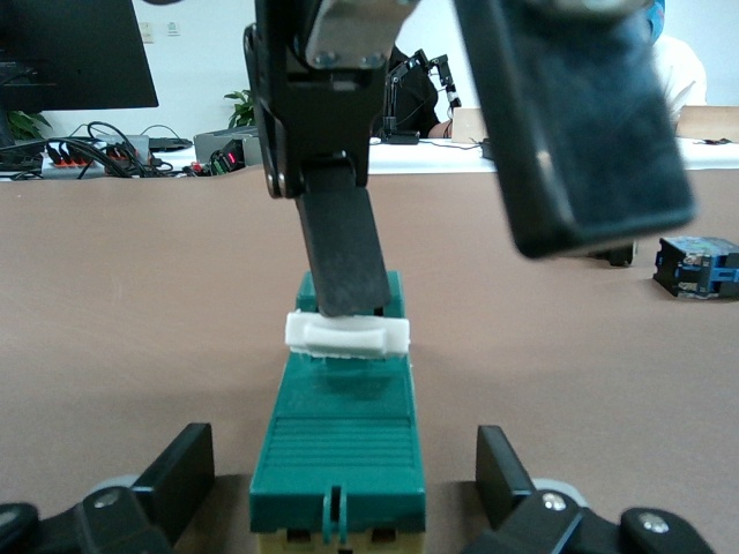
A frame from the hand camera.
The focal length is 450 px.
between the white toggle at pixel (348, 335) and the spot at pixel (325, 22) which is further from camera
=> white toggle at pixel (348, 335)
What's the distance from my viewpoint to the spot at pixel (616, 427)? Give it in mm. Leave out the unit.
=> 169
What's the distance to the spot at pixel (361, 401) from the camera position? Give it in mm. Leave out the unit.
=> 136
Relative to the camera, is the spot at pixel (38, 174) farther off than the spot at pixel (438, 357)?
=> Yes
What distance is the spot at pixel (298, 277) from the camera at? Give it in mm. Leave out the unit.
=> 310
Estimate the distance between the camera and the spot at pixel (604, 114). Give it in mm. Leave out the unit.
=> 86
